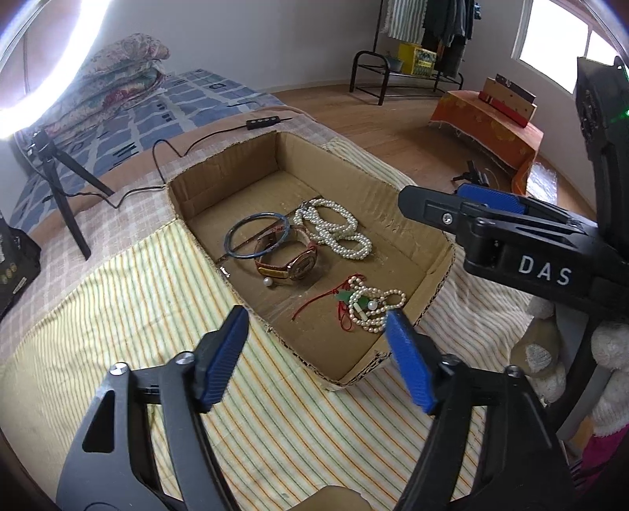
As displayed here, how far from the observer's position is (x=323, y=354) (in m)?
0.188

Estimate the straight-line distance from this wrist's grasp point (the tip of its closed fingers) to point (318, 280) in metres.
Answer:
0.098

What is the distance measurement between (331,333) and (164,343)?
6.08 inches

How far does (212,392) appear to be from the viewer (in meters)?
0.065

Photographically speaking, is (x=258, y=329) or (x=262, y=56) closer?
(x=258, y=329)

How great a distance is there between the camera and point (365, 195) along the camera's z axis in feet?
0.848

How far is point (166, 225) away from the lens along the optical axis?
10.39 inches

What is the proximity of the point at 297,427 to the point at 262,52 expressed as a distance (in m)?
1.808

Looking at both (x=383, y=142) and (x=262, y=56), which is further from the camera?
(x=262, y=56)

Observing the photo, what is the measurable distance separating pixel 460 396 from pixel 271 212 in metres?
0.257

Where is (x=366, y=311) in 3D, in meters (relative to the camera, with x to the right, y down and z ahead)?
(0.046, 0.057, 0.210)

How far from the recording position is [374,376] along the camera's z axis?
18.2 cm

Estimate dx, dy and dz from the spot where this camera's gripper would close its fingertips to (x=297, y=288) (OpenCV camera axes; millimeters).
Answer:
(-16, 3, 92)

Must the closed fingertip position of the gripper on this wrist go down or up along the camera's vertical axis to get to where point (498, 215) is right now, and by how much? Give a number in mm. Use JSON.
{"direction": "up", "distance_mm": 47}

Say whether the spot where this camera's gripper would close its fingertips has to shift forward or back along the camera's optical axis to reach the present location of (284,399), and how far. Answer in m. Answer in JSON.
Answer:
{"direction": "forward", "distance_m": 0.036}

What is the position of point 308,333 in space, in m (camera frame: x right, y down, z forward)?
(-0.006, 0.073, 0.197)

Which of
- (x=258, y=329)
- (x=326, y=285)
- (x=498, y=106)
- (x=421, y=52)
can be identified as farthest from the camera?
(x=421, y=52)

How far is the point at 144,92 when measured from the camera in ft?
2.121

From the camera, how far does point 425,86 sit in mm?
2095

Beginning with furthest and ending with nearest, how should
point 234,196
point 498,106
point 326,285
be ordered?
point 498,106 → point 234,196 → point 326,285

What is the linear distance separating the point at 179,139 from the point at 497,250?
1.721ft

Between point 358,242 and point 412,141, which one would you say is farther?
point 412,141

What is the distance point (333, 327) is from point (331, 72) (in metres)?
2.057

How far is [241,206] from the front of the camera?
28.1 cm

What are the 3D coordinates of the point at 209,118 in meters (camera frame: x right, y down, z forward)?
(-0.260, -0.317, 0.493)

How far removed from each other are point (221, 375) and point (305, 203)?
0.223m

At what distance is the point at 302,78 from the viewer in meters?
1.525
